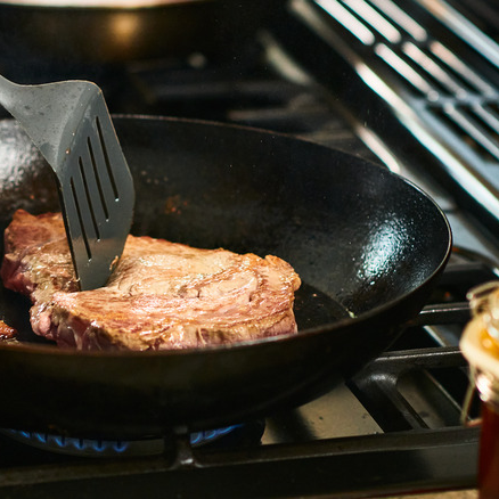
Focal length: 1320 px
Q1. Which one is more distant from the lens: the burner @ (96, 448) or the pan rim @ (122, 353)?
A1. The burner is more distant.

Q2. Which one is more distant from the lens: the spot at pixel (45, 381) or the steak @ (147, 292)?
A2. The steak @ (147, 292) is more distant.

Q3. Camera distance of the spatula head?
A3. Roughly 61.1 cm.

Q4. Quick one: depth of the spot at pixel (156, 279)?
A4. Roughly 60.5 cm.

